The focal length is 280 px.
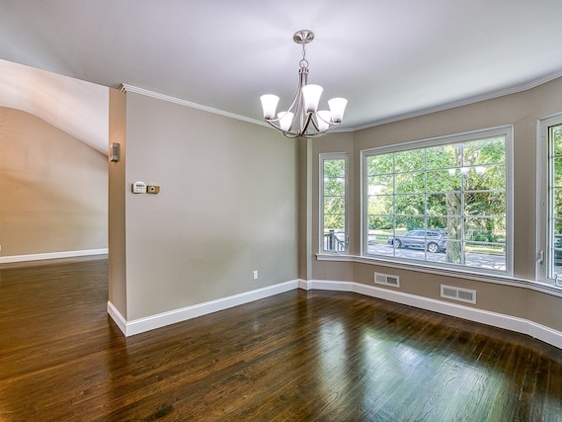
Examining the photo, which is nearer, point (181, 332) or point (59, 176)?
point (181, 332)

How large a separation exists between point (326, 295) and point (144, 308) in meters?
2.57

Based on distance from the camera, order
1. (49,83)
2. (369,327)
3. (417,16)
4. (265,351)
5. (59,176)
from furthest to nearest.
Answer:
(59,176), (49,83), (369,327), (265,351), (417,16)

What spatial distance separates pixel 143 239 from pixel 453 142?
3.93 metres

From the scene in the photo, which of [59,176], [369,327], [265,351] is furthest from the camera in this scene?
[59,176]

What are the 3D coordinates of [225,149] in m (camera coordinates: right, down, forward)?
(-0.75, -0.82, 3.74)

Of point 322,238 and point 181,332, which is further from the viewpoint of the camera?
point 322,238

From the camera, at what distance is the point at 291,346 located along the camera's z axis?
273cm

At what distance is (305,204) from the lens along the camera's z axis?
15.2ft

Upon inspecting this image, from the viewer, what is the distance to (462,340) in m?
2.91

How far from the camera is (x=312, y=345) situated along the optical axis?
2.75m

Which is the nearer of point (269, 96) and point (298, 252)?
point (269, 96)

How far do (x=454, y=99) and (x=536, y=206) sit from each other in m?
1.46

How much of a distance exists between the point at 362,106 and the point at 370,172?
1.19 m

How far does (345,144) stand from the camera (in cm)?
454

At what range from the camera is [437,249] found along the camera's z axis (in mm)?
3786

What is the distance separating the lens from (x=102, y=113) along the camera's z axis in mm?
4661

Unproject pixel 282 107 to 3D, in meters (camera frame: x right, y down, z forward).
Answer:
(0.02, -1.32, 3.55)

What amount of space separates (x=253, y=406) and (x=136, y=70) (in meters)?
2.97

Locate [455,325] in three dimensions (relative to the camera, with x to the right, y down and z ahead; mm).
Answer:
(1995, 1312, 3273)

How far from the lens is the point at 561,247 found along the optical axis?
286 cm

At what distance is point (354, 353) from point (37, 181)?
8.01m

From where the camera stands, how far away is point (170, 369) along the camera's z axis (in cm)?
231
